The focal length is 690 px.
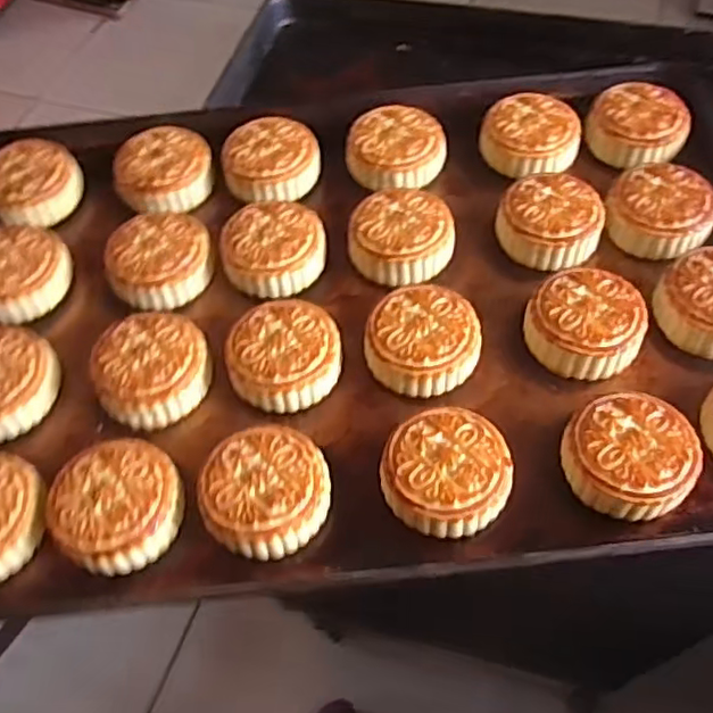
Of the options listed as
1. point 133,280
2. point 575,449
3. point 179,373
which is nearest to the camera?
point 575,449

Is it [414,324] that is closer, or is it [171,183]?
[414,324]

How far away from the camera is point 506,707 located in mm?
1236

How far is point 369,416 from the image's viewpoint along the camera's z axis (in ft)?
1.473

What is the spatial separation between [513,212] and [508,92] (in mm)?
148

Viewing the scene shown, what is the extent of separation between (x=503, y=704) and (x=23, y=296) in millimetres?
1137

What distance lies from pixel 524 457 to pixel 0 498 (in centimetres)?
36.5

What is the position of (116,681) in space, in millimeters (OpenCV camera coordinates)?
(-464, 636, 1311)

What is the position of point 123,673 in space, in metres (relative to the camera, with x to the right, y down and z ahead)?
(-0.453, 0.624, 1.319)

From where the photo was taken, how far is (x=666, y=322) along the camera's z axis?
1.509 ft

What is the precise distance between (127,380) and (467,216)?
279 mm

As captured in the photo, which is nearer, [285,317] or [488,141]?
[285,317]

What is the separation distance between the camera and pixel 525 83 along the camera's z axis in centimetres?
58.9

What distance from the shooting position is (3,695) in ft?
4.103

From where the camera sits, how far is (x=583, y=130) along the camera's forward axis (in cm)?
56.6

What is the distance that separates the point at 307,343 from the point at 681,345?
0.247 m

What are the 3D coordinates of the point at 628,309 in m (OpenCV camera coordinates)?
(0.174, -0.028, 0.442)

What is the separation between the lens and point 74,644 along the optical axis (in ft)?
4.290

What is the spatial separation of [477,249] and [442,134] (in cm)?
10.5

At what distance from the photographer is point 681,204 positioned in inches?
19.35

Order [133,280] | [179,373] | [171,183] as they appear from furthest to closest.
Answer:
[171,183] > [133,280] > [179,373]

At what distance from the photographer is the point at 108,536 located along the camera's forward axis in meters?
0.378

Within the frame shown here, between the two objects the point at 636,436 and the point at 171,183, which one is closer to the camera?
the point at 636,436
